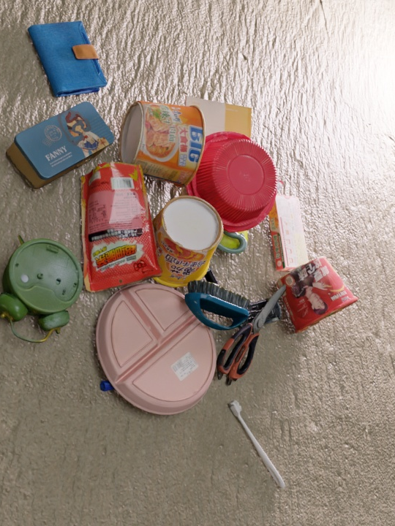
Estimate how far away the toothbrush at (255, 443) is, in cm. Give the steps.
Edges: (231, 401), (283, 488)
Real size across the line of sight ≈ 18.0 cm
Size in the image = √((283 - 231)² + (488 - 401)²) = 101 px
Focal length ≈ 670 px
Distance from the camera = focal length · real size / size in the image = 670 · 18.0 / 101 = 119.4 cm
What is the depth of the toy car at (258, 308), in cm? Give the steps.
Edges: (245, 307), (281, 306)
Real size across the line of sight ≈ 6.8 cm
Size in the image = √((281 - 245)² + (307 - 306)²) = 36 px
Distance from the camera = focal length · real size / size in the image = 670 · 6.8 / 36 = 126.6 cm
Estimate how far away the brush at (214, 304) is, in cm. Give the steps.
Edges: (185, 294), (247, 320)
Real size across the line of sight ≈ 11.7 cm
Size in the image = √((247 - 185)² + (320 - 294)²) = 67 px
Distance from the camera = focal length · real size / size in the image = 670 · 11.7 / 67 = 117.0 cm
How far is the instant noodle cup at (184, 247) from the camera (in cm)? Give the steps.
Edges: (183, 195), (182, 286)
Real size across the line of sight ≈ 15.6 cm
Size in the image = √((183 - 182)² + (286 - 195)²) = 91 px
Distance from the camera = focal length · real size / size in the image = 670 · 15.6 / 91 = 114.9 cm
